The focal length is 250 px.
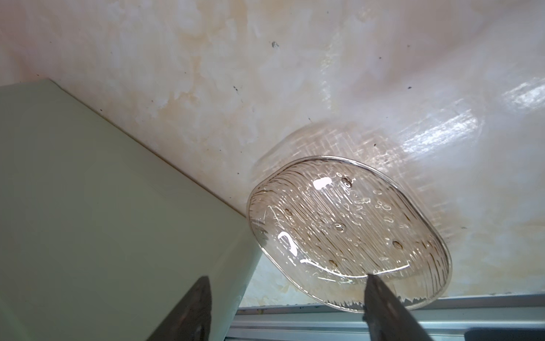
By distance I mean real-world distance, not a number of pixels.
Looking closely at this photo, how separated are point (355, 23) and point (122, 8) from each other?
0.179 metres

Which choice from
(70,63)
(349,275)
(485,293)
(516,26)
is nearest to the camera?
(516,26)

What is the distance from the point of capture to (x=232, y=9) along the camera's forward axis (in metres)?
0.151

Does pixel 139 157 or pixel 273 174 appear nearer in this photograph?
pixel 273 174

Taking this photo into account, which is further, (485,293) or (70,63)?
(70,63)

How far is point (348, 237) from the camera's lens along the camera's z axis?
0.684 ft

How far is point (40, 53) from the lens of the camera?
0.267 metres

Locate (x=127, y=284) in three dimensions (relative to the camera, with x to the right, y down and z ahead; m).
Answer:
(-0.097, 0.070, 0.176)

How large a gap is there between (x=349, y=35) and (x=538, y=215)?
14.6 centimetres

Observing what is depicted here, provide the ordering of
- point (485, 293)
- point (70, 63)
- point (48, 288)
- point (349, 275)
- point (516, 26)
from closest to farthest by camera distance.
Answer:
point (516, 26), point (48, 288), point (485, 293), point (349, 275), point (70, 63)

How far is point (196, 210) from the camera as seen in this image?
0.779 feet

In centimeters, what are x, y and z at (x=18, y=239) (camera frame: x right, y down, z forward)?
(-16.3, 4.1, 17.0)

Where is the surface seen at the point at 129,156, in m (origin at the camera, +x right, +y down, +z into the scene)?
(-0.141, -0.014, 0.251)

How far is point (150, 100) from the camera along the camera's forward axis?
0.750 feet

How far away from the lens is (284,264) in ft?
0.873

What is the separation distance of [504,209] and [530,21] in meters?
0.097

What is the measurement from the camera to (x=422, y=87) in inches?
5.03

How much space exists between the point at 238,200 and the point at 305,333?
0.199m

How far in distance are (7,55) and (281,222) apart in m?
0.373

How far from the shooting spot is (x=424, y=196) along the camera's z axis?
0.160m

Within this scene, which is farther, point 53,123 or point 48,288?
point 53,123

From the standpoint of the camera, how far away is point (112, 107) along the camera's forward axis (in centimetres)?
25.9

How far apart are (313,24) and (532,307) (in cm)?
23.4
